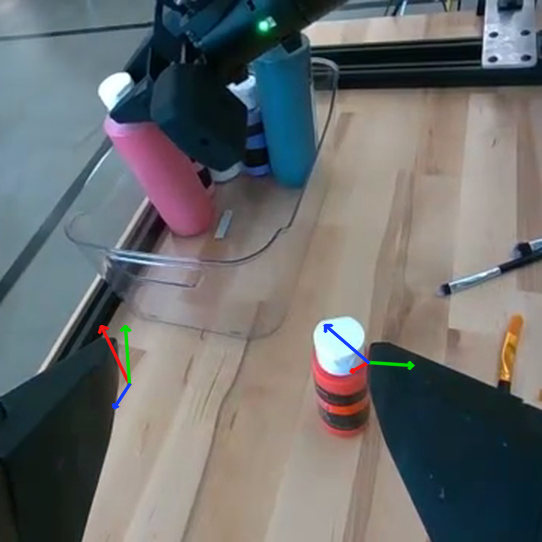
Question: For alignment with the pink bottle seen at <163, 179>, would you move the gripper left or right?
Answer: I'm going with left.

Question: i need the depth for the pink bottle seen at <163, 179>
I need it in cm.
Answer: The camera is 43.0 cm from the pink bottle seen at <163, 179>.

